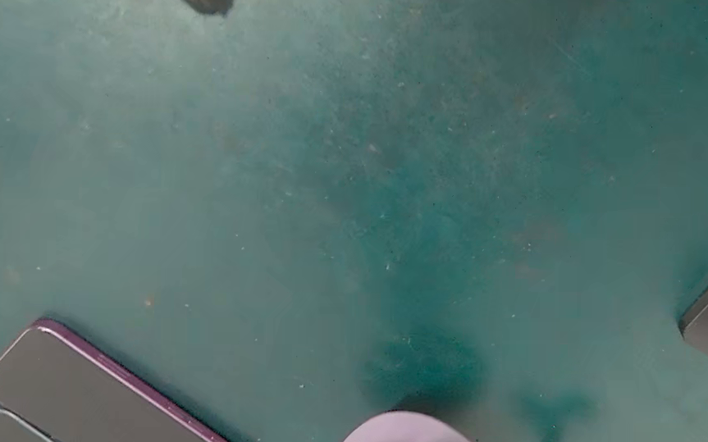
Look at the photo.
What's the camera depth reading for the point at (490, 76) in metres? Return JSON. {"answer_m": 0.233}
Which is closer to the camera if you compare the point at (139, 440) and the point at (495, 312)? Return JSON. {"answer": "point at (495, 312)"}
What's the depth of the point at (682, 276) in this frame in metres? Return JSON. {"answer_m": 0.250}
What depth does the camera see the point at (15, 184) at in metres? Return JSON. {"answer_m": 0.307}
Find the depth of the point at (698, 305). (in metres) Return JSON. {"answer_m": 0.250}
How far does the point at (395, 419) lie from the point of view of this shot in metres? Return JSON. {"answer_m": 0.279}
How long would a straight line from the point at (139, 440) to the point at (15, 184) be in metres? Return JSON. {"answer_m": 0.155}
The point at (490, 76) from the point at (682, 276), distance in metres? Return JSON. {"answer_m": 0.137}
